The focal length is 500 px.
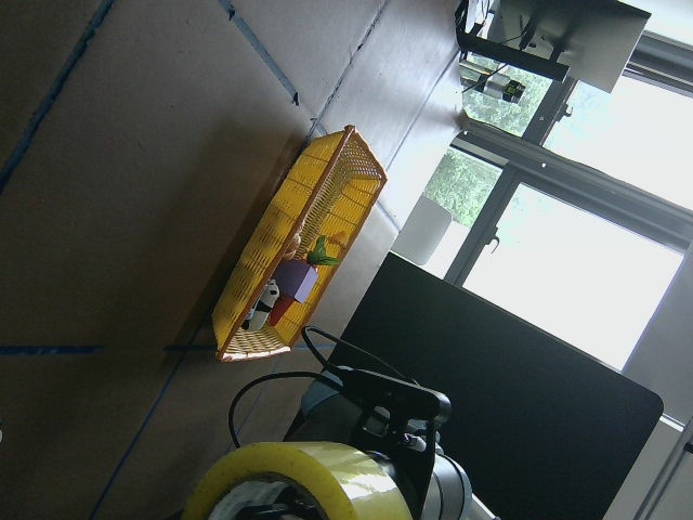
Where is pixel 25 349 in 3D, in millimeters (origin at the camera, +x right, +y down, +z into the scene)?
(-314, 84, 490)

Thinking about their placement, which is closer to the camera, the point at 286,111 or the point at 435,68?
the point at 286,111

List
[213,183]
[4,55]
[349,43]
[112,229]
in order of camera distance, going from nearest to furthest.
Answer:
[4,55] → [112,229] → [213,183] → [349,43]

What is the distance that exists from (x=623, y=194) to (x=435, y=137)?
1.751 ft

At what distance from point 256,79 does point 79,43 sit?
0.771ft

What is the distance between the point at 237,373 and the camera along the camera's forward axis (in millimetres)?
979

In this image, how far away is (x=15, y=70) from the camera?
1.179 feet

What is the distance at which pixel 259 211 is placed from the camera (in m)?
0.75

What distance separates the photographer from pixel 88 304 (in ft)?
1.76

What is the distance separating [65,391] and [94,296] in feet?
0.41

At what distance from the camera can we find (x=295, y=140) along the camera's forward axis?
74.3cm

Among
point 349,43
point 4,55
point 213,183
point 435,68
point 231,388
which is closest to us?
point 4,55

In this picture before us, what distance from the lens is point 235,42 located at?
53.9 cm

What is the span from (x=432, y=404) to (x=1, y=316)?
38.5 centimetres

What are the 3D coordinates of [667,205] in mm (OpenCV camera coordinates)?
(847, -153, 1327)

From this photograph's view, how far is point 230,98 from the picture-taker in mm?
574

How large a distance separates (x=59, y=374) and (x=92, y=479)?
249mm

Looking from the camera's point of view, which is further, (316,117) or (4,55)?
(316,117)

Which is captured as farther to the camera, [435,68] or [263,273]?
[435,68]

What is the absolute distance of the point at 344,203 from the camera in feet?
3.20

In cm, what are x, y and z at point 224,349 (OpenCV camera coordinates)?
(-17.5, 12.4, 72.2)

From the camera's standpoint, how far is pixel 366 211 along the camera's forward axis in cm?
98.5

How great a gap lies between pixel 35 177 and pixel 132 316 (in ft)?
0.79
